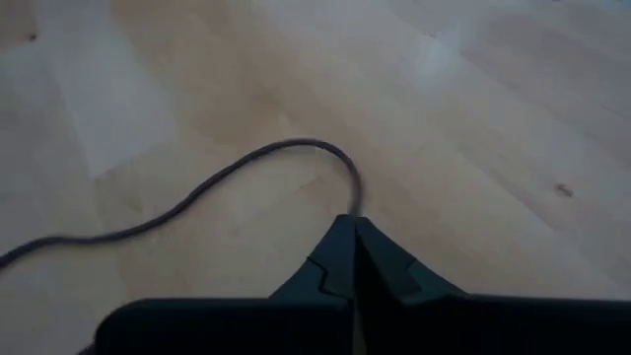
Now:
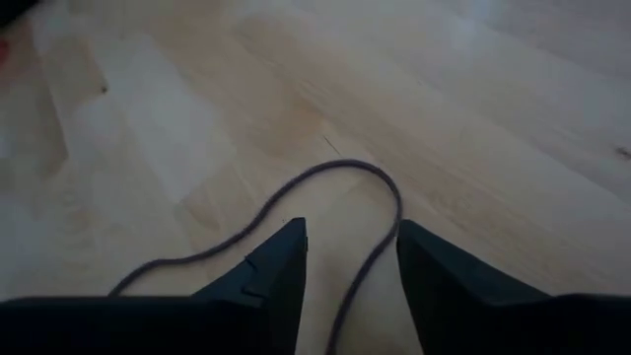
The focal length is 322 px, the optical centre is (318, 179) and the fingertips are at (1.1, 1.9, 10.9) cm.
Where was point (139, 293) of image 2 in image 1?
[22, 273]
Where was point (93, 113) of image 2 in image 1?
[14, 61]
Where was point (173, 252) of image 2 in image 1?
[77, 230]
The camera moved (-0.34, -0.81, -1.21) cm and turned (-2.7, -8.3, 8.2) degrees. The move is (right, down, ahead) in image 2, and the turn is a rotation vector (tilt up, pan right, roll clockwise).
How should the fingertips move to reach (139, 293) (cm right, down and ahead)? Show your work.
Match in image 1: (22, 273)
Lens distortion: small
With the camera's turn undone = (22, 273) rotated by (2.7, 8.3, -8.2) degrees = (114, 281)
Shift in x = 114 - 139 = -25 px
Pixels from centre = 114 - 318 = -204 px
Depth = (focal length * move right - pixels from centre * move ahead) / shift = (322 * (-0.34) - (-204) * (-1.21)) / (-25) = (-109.48 - 246.84) / (-25) = -356.32 / (-25) = 14.3 cm
Right of the camera = (x - centre x) * depth / focal length = (139 - 318) * 14.3 / 322 = -7.9 cm
Down from the camera = (y - centre y) * depth / focal length = (293 - 179) * 14.3 / 322 = 5.1 cm
Offset = (right, down, depth) - fingertips = (-7.9, 5.1, 14.3) - (1.1, 1.9, 10.9) = (-9.0, 3.2, 3.4) cm
Between the fingers? no
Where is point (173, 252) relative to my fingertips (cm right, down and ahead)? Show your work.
Match in image 1: (77, 230)
Lens distortion: small
With the camera's turn undone = (77, 230) rotated by (2.7, 8.3, -8.2) degrees = (152, 238)
Shift in x = 152 - 173 = -21 px
Pixels from centre = 152 - 318 = -166 px
Depth = (focal length * move right - pixels from centre * move ahead) / shift = (322 * (-0.34) - (-166) * (-1.21)) / (-21) = (-109.48 - 200.86) / (-21) = -310.34 / (-21) = 14.8 cm
Right of the camera = (x - centre x) * depth / focal length = (173 - 318) * 14.8 / 322 = -6.7 cm
Down from the camera = (y - centre y) * depth / focal length = (252 - 179) * 14.8 / 322 = 3.4 cm
Offset = (right, down, depth) - fingertips = (-6.7, 3.4, 14.8) - (1.1, 1.9, 10.9) = (-7.8, 1.5, 3.9) cm
Between the fingers? no
